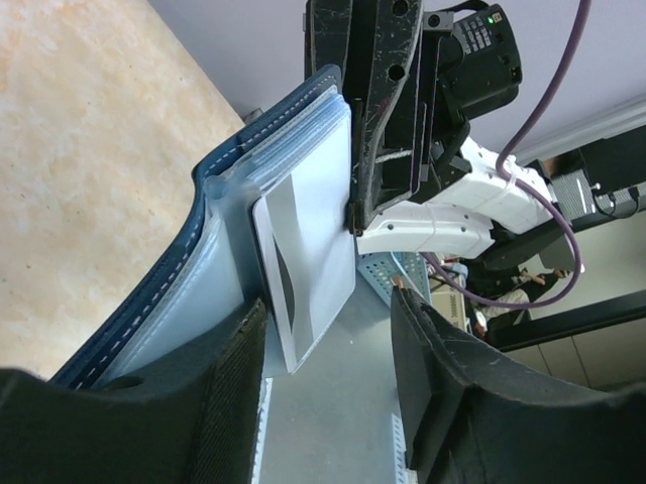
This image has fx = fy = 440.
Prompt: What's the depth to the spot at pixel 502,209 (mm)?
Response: ~460 mm

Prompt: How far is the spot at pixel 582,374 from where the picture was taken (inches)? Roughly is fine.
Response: ~150 in

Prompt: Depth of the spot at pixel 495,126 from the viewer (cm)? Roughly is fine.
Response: ~74 cm

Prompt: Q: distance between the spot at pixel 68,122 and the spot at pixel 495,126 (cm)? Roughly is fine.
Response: ~64 cm

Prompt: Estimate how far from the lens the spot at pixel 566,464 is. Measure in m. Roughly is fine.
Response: ~0.05 m

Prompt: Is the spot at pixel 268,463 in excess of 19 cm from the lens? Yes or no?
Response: Yes

